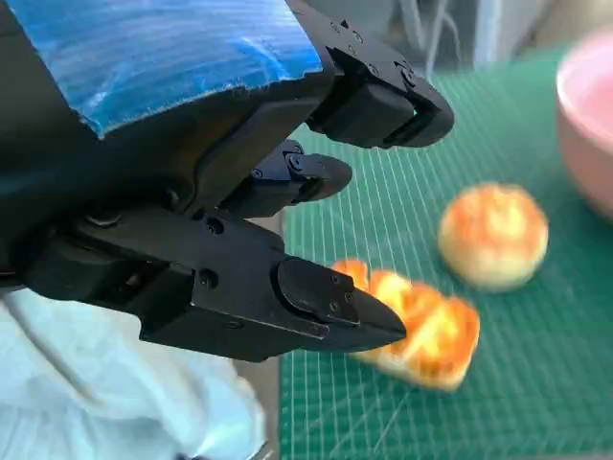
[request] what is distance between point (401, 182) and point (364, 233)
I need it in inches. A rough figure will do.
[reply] They're about 3 inches apart.
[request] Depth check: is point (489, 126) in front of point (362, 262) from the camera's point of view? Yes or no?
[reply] no
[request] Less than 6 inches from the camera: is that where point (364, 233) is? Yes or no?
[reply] no
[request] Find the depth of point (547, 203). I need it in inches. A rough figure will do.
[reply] About 12 inches from the camera.
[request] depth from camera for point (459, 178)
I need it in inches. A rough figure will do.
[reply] The camera is 14 inches from point (459, 178).
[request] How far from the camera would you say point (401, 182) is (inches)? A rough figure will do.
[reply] About 15 inches from the camera.
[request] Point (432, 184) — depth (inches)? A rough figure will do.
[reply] Around 14 inches.
